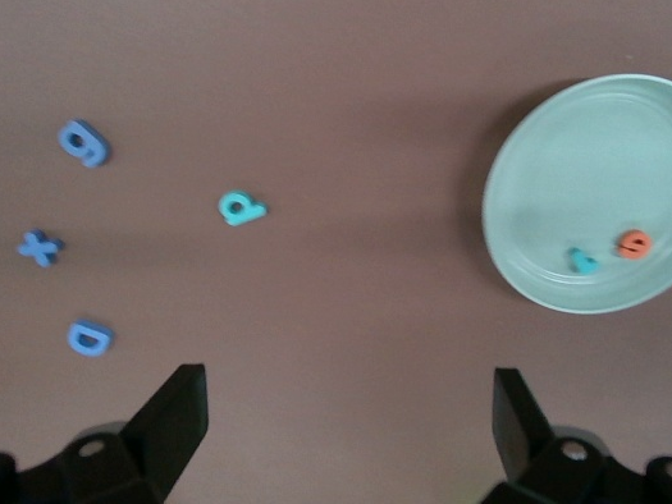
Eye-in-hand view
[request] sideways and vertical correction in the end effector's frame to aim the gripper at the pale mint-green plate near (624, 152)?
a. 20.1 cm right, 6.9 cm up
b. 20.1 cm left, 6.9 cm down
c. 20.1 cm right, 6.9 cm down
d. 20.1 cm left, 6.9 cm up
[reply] a. 20.1 cm right, 6.9 cm up
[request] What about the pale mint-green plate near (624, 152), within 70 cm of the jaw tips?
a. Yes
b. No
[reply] a. Yes
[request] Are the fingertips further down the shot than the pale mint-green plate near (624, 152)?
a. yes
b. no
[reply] a. yes
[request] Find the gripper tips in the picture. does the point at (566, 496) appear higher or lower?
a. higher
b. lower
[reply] b. lower
